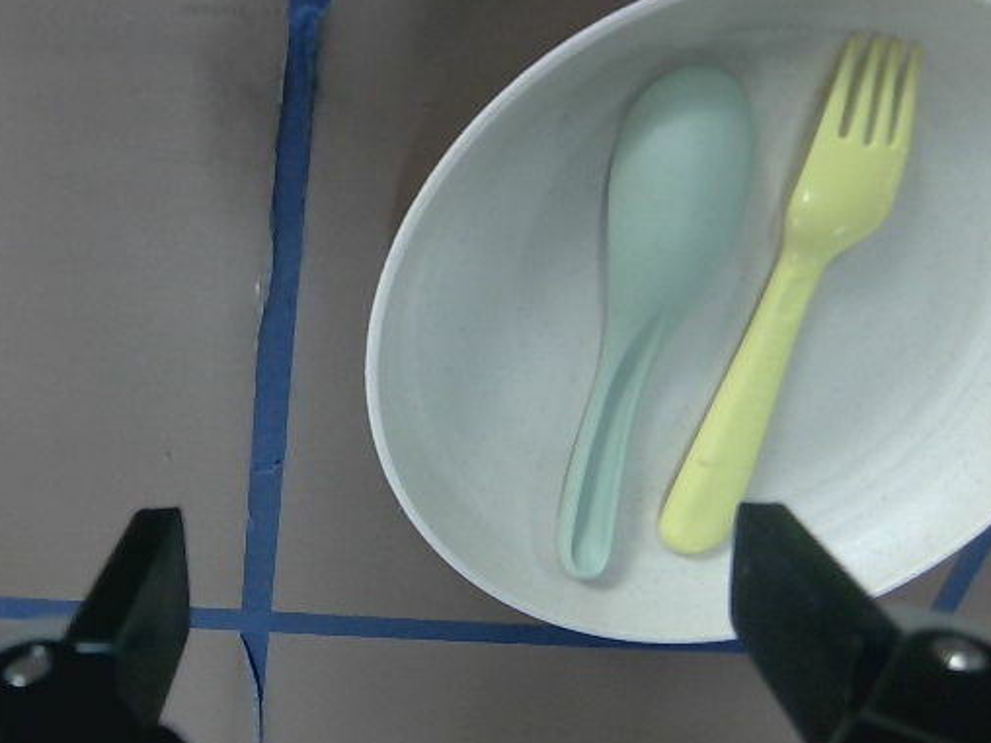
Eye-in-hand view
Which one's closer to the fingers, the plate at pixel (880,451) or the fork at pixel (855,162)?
the fork
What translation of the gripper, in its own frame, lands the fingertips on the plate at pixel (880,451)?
right by 5.3 inches, down by 1.2 inches, forward by 4.6 inches
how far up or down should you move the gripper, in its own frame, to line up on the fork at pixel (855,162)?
up by 2.3 inches
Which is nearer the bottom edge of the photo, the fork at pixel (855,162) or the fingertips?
the fingertips
